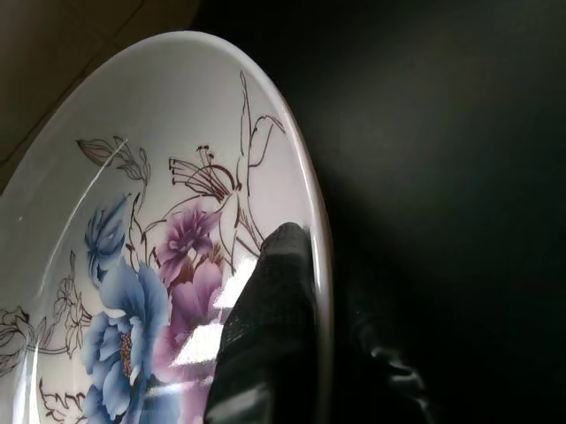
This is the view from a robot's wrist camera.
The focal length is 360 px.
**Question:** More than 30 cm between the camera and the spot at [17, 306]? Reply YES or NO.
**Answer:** NO

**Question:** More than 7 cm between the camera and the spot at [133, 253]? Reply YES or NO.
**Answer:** YES

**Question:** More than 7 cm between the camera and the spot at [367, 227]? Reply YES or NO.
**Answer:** YES

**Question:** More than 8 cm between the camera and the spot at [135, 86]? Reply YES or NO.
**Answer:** YES

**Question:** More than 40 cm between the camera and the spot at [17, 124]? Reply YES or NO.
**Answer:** NO

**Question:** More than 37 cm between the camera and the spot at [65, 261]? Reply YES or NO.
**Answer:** NO

